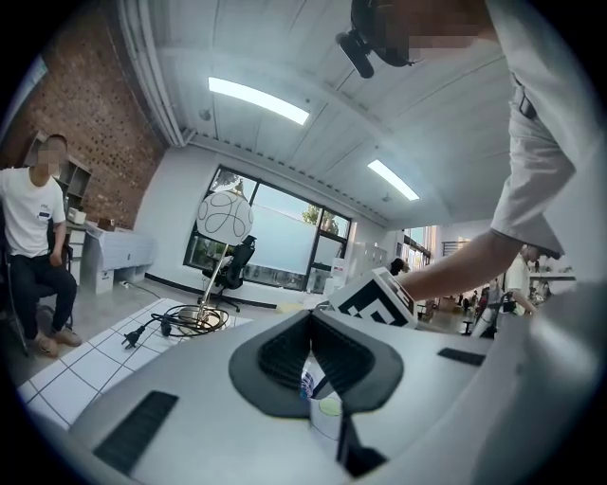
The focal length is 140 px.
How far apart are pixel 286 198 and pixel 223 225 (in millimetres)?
3104

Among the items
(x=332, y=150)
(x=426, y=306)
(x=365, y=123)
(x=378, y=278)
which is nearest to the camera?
(x=378, y=278)

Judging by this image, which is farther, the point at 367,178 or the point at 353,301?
the point at 367,178

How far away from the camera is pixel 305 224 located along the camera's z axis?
335.9 cm

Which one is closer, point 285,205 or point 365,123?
point 365,123

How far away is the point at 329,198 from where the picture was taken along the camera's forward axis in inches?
131.25

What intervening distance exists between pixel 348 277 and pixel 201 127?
171.53 inches

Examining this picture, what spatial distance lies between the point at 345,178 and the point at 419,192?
5.019ft

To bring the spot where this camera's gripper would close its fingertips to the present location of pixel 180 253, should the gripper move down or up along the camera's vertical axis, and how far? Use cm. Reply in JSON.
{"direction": "down", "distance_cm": 14.1}

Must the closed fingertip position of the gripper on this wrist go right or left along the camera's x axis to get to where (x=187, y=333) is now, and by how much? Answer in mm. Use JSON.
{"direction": "left", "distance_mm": 296}

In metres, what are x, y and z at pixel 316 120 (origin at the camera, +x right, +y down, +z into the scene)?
(0.132, -1.629, 1.576)

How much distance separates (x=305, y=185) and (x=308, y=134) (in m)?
1.172

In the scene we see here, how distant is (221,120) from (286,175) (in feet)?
5.152

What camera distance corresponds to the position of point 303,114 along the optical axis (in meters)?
1.212

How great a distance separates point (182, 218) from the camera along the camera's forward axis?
2112 mm

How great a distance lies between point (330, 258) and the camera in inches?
141.86

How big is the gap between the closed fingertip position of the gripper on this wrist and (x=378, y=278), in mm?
66

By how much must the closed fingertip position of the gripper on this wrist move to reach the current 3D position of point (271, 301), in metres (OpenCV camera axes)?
(-0.693, 1.120, 2.575)

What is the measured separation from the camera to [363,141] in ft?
5.634

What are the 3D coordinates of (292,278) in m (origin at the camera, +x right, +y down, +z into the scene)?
(-0.310, 0.801, 3.173)

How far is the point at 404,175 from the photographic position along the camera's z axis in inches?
81.76

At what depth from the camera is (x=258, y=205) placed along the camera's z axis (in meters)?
2.924

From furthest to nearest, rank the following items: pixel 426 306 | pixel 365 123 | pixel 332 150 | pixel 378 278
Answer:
pixel 426 306, pixel 332 150, pixel 365 123, pixel 378 278

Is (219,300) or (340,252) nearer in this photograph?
(219,300)

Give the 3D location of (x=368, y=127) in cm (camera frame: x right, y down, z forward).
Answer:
(71.1, -132.5, 131.1)

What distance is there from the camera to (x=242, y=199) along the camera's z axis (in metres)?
0.307

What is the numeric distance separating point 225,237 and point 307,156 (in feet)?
8.407
